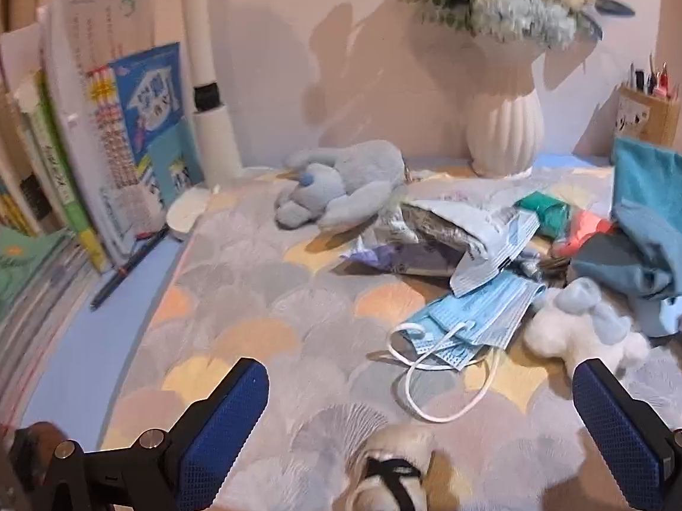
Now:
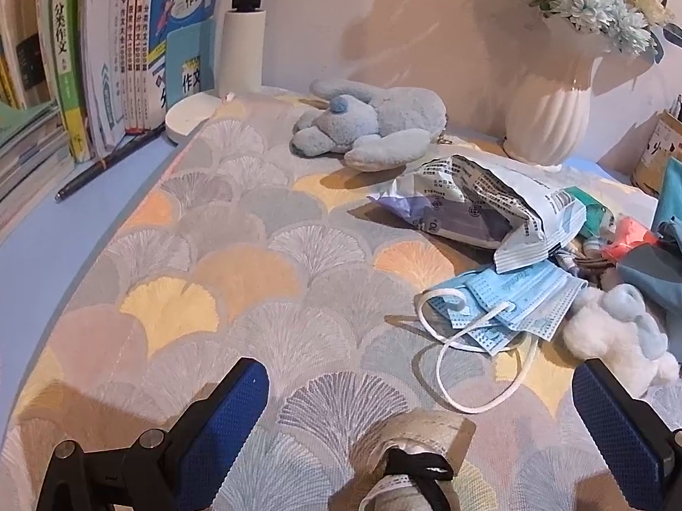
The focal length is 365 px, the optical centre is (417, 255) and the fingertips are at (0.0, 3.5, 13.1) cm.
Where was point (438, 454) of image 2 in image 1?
[401, 458]
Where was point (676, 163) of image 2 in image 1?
[625, 142]
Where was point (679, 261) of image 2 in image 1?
[629, 243]
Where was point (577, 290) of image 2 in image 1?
[534, 295]
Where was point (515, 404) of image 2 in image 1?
[484, 407]
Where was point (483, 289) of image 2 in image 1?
[443, 314]
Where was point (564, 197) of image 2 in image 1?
[506, 214]
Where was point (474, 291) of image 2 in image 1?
[436, 318]
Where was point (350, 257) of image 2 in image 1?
[335, 310]
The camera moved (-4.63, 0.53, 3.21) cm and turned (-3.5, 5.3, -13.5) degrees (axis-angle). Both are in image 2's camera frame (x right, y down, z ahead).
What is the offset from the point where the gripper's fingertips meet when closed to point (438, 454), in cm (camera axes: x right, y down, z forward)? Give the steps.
Same point in image 1: (401, 458)
Lens distortion: too large to triangulate
Depth ≈ 11.3 cm
Right of the camera ≈ 0.7 cm
Down from the camera ≈ 6.9 cm
Offset = (right, down, depth) − fingertips = (0.7, 6.9, 11.3) − (0.0, 3.5, 13.1) = (0.7, 3.4, -1.8) cm
Between the fingers? no
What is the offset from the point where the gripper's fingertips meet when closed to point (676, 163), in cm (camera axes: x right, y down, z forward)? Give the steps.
Same point in image 1: (625, 142)
Lens distortion: too large to triangulate
Depth ≈ 23.9 cm
Right of the camera ≈ 21.4 cm
Down from the camera ≈ -7.6 cm
Offset = (right, down, depth) − fingertips = (21.4, -7.6, 23.9) − (0.0, 3.5, 13.1) = (21.4, -11.1, 10.8) cm
Between the fingers? no
